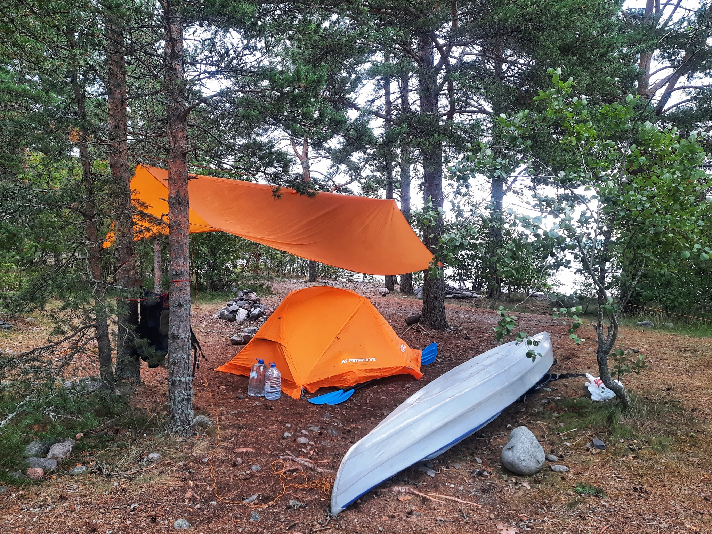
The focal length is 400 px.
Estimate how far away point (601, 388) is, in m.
3.619
